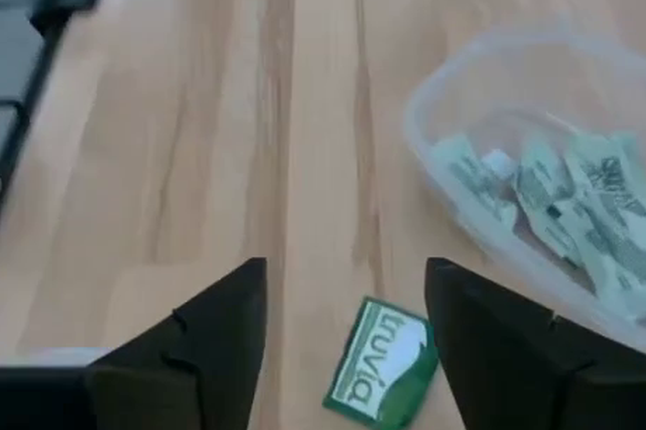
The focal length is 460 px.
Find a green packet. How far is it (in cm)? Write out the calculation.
Location: (388, 363)
Edges: (345, 352), (428, 386)
Size in pixels = √((428 − 345)² + (386 − 352)²) = 90 px
Physical size ≈ 3.7 cm
Distance from the camera = focal length × physical size ÷ size in pixels = 460 × 3.7 ÷ 90 = 18.9 cm
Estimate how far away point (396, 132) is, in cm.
24.8
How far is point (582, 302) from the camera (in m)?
0.189
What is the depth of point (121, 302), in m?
0.234
